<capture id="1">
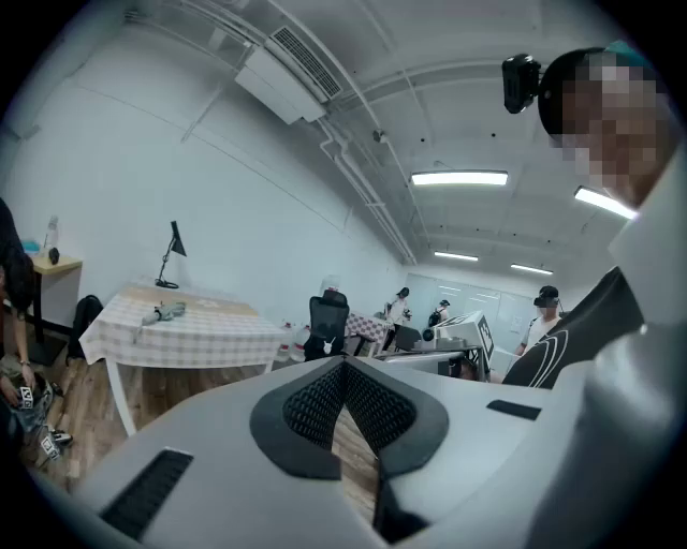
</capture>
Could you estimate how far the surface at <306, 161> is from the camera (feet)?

6.8 ft

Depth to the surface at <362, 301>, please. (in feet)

12.8 ft

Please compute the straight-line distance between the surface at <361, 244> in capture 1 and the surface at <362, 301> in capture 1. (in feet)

4.6 ft

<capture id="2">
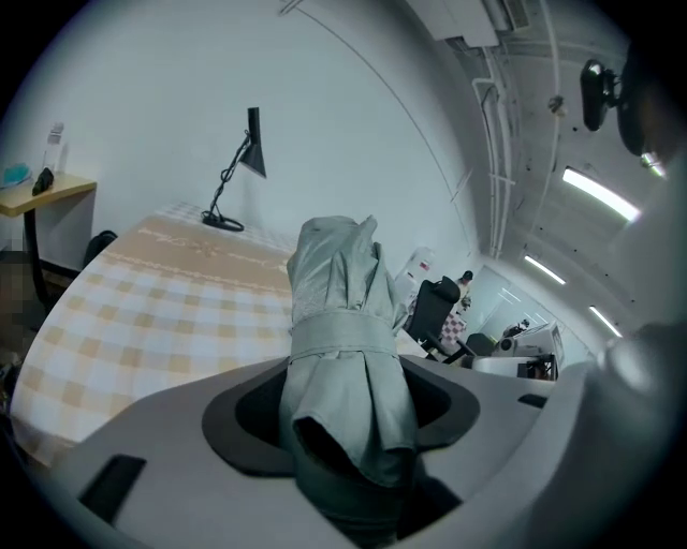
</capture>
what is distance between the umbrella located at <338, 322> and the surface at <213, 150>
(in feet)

3.6 ft

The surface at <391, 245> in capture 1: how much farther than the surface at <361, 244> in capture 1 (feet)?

4.3 ft

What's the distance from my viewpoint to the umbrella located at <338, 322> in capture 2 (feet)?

0.3 ft

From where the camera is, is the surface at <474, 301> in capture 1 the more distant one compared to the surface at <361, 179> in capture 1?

yep

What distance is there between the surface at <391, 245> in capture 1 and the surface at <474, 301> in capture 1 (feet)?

10.1 ft

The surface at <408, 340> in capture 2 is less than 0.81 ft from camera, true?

nope

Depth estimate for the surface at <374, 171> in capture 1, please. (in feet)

8.5 ft

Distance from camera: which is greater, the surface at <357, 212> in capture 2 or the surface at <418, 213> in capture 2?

the surface at <418, 213> in capture 2

